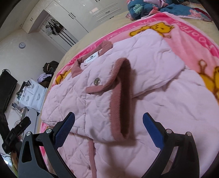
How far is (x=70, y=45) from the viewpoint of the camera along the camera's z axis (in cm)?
267.2

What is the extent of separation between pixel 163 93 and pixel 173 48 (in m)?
0.172

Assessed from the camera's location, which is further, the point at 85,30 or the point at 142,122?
the point at 85,30

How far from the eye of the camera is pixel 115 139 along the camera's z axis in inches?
4.16

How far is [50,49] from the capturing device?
2.229 m

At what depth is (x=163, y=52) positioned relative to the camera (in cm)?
13.9

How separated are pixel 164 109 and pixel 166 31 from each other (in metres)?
0.326

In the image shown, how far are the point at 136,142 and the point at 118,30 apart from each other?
0.599 m

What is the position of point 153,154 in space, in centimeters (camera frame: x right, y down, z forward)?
(6.6, 9.8, 8.5)

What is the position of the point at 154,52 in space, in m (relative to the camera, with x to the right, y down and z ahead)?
(0.097, -0.079, 0.149)

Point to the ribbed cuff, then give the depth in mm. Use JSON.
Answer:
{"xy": [120, 95], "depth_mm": 122}

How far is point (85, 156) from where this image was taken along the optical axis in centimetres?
13.8

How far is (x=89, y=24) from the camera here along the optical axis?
5.742 ft

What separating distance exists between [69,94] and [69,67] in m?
0.435

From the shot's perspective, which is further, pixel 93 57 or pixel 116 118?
pixel 93 57

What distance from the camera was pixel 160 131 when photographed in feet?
0.207

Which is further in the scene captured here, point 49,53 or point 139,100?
point 49,53

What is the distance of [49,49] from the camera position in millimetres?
2163
